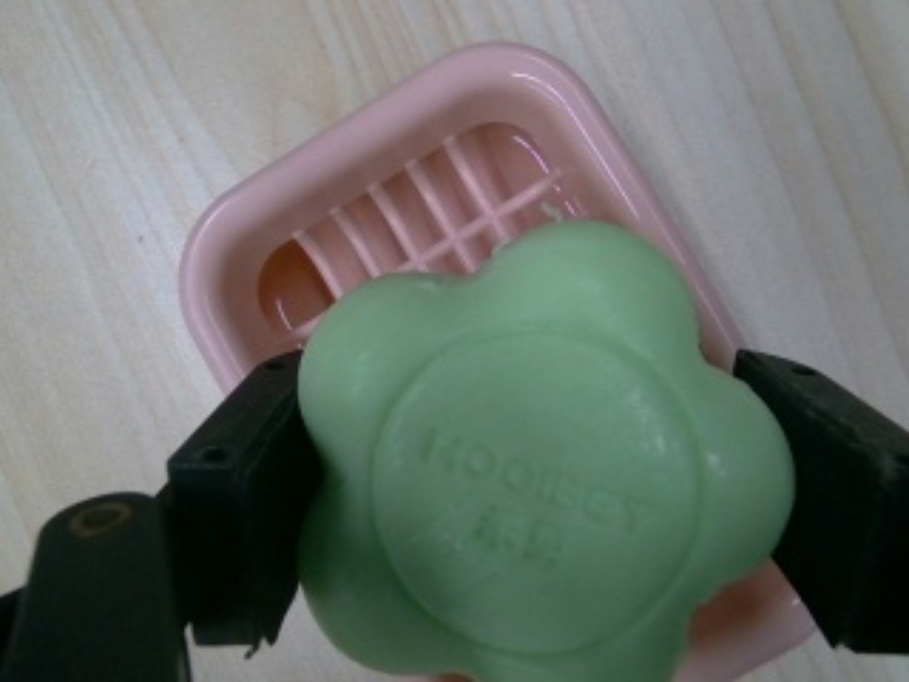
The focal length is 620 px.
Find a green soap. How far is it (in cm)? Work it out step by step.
Location: (558, 490)
Endpoints: (319, 451), (785, 451)
Apparent size = 785 - 319 = 466 px
Actual size ≈ 5.5 cm
Distance from the camera = focal length * actual size / apparent size = 620 * 5.5 / 466 = 7.3 cm
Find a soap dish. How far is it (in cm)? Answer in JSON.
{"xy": [478, 157], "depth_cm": 12.8}
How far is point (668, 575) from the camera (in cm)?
6.8
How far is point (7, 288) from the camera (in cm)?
15.1
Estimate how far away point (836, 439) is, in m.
0.07
